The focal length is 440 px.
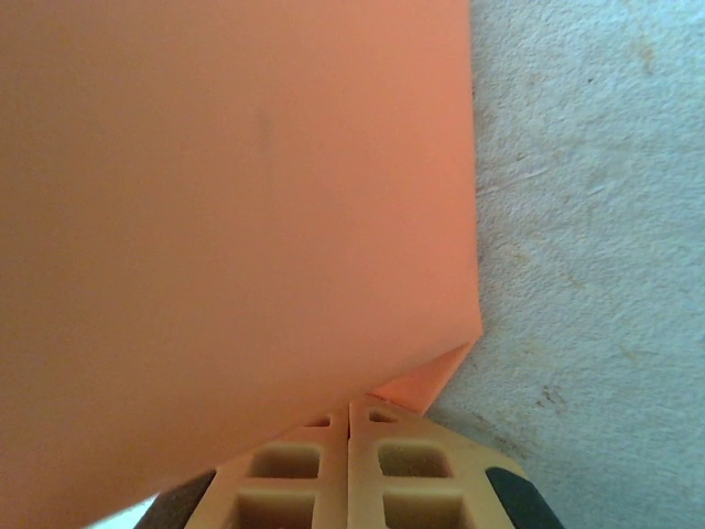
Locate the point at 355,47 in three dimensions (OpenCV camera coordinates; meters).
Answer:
(0.001, -0.028, 0.056)

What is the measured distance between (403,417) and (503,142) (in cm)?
5.1

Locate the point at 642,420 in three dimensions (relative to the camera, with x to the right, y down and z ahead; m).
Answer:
(0.042, 0.023, 0.062)

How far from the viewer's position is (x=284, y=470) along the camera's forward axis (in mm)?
73

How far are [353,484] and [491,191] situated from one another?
0.048 m

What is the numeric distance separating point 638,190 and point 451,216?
25 millimetres

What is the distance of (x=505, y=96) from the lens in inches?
2.47

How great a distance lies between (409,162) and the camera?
6.2cm

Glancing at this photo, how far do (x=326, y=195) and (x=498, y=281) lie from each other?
3.2 cm

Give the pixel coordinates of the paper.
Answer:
(220, 189)

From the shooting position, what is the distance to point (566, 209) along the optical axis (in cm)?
6.1

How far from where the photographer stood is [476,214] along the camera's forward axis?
2.72 inches

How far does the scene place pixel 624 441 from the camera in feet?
0.209

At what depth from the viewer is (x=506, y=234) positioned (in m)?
0.067

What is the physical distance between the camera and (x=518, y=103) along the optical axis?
6.2 cm
